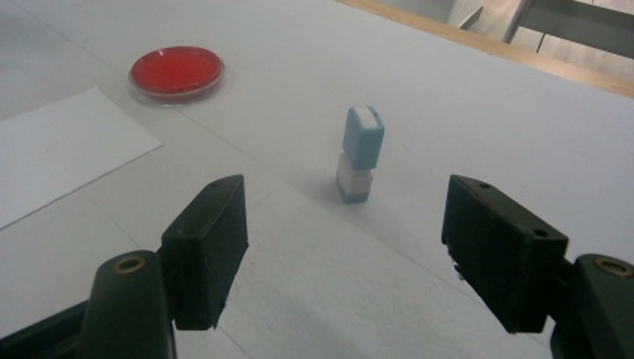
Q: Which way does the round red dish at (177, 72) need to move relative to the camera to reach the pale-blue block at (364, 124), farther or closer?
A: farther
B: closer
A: B
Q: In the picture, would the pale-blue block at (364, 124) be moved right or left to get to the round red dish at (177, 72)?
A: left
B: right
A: A
